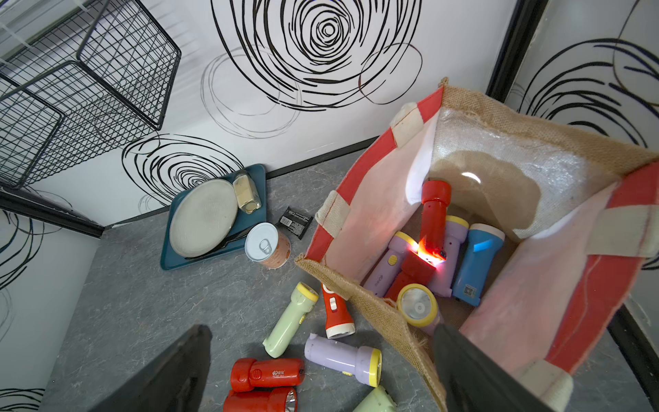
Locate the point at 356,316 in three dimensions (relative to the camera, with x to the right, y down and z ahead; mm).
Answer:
(60, 182, 404)

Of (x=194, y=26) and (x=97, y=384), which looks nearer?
(x=194, y=26)

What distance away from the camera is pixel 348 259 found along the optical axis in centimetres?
31.6

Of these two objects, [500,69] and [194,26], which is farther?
[500,69]

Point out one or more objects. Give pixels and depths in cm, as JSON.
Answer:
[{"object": "blue flashlight", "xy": [477, 263], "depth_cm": 35.0}]

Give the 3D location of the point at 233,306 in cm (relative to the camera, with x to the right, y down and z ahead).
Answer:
(-18.8, 20.0, 48.7)

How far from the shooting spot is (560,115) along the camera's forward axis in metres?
0.375

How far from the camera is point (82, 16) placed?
304 mm

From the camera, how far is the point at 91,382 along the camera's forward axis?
519 millimetres

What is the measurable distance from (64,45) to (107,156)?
0.299 meters

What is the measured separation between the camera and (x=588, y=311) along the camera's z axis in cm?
15.7

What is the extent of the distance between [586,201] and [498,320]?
14.6cm

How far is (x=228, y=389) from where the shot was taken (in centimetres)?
42.0

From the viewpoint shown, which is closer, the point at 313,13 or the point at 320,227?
the point at 320,227

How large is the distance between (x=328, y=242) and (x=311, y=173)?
0.348 meters

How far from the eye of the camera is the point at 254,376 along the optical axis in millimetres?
379

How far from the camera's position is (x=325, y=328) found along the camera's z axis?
0.413 m

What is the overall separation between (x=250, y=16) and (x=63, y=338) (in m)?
0.859
